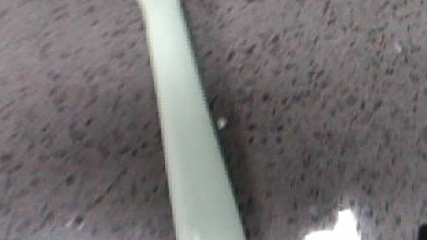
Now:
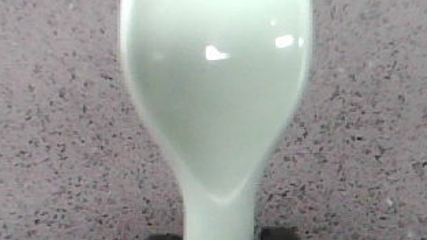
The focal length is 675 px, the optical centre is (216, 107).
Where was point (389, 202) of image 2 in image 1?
[397, 47]
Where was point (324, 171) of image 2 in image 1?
[304, 10]
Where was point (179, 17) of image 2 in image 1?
moved
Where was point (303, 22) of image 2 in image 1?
moved
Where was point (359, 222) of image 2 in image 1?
[356, 79]
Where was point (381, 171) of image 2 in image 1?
[385, 4]
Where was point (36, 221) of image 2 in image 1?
out of view
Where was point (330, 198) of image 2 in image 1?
[315, 48]
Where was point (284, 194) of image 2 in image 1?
[250, 48]
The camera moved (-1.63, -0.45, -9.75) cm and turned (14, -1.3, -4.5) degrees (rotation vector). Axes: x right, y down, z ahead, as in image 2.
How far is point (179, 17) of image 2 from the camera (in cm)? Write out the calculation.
Match in image 1: it moved, so can't triangulate
Depth by eye ≈ 10.9 cm
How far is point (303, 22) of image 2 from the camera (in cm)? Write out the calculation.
Match in image 1: it moved, so can't triangulate
Depth by eye ≈ 11.3 cm
